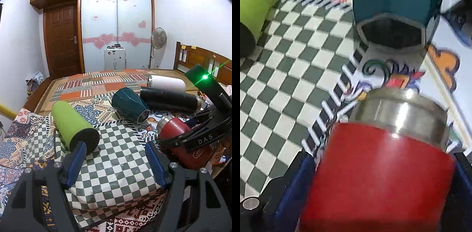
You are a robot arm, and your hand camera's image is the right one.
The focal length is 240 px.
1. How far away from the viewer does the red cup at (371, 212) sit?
8.0 cm, roughly.
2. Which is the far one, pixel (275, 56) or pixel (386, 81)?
Pixel (275, 56) sits farther back.
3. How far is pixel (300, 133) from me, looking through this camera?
The depth is 16.4 cm.
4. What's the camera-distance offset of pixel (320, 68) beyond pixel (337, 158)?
8.5 cm, approximately.
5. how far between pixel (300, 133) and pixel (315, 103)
Somewhere around 2.4 cm.
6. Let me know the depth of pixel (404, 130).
Looks like 9.4 cm.
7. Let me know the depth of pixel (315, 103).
It's roughly 16.9 cm from the lens.
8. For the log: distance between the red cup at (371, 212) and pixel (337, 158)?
About 2.5 cm.
